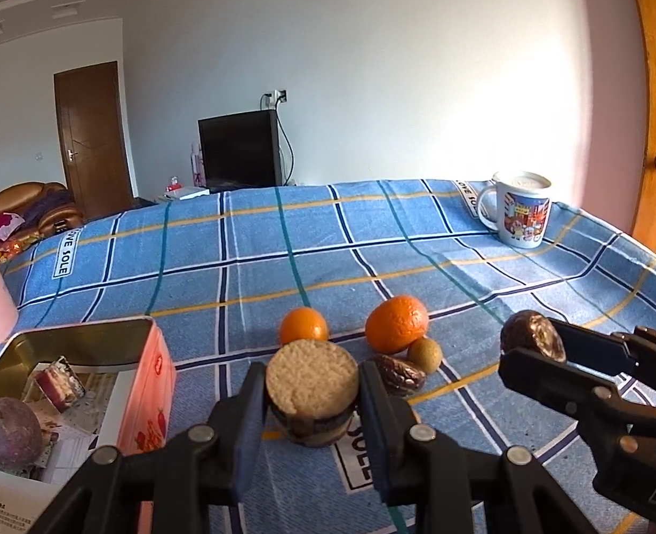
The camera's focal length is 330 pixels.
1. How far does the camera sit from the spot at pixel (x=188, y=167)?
About 2.57 m
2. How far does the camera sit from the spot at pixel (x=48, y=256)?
About 0.34 m
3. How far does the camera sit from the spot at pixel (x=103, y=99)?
About 3.00 m
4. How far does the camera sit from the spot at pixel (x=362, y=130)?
About 1.39 m
